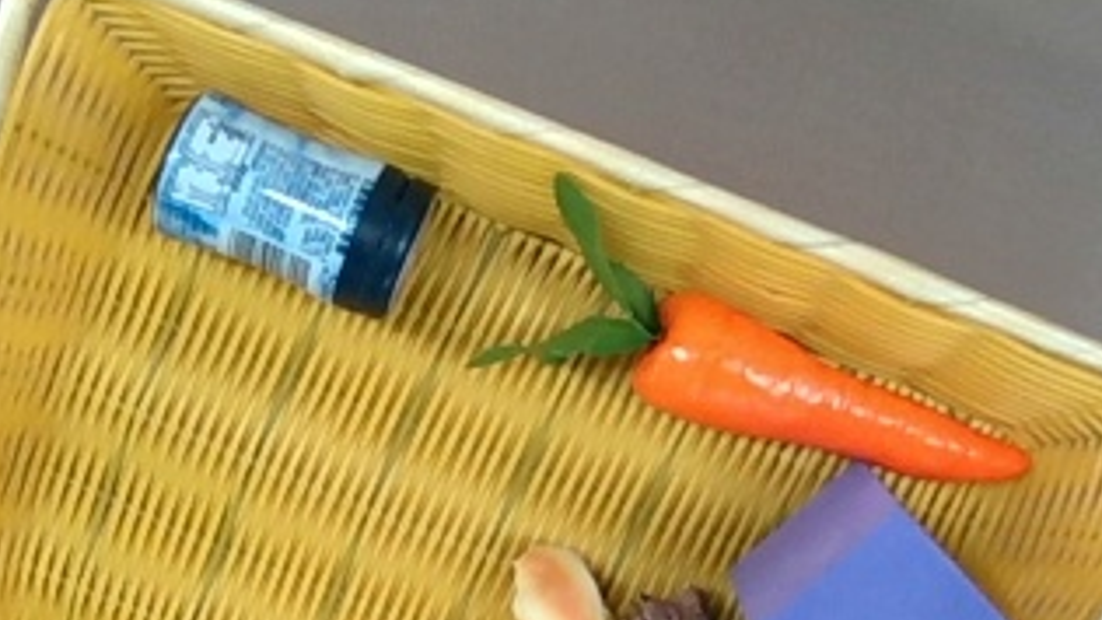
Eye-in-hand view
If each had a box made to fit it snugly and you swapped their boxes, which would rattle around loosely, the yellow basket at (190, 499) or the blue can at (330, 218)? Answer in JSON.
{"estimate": "the blue can"}

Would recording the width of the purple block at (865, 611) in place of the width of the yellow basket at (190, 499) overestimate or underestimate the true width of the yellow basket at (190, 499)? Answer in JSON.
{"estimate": "underestimate"}

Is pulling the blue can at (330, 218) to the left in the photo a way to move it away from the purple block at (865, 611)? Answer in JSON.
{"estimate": "yes"}

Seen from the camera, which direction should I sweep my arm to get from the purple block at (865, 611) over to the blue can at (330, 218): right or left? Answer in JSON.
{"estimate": "left"}

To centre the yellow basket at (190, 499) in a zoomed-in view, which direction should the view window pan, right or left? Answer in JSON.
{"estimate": "left"}

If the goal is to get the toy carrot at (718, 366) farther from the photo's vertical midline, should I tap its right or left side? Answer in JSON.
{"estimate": "left"}

